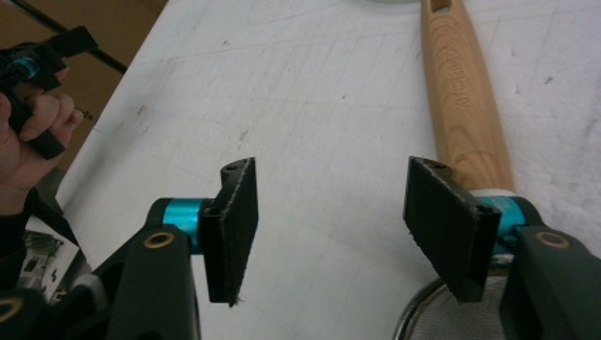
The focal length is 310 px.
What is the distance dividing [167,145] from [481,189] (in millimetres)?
280

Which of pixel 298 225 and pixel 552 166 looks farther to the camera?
pixel 298 225

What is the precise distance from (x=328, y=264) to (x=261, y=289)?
0.137 ft

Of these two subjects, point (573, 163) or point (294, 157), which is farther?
point (294, 157)

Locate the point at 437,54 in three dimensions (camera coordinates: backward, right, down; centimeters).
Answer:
(-13.2, 5.9, -5.0)

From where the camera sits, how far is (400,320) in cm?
11.2

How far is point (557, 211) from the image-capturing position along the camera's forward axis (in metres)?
0.099

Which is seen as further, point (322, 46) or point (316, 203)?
point (322, 46)

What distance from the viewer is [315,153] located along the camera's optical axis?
0.175 meters

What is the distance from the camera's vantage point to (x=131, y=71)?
1.670ft

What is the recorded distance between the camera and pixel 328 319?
13.1 centimetres

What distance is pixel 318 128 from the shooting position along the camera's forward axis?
18.2 cm

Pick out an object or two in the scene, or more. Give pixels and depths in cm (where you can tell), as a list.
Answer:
- wooden handle (465, 91): 11.5 cm
- mesh bowl (438, 322)

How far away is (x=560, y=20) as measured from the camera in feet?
0.402

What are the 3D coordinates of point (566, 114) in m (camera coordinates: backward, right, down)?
(-0.108, 0.094, -0.020)

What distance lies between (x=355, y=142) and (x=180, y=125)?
0.206m

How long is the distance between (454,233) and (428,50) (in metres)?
0.100

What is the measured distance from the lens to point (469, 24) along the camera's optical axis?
13.6cm
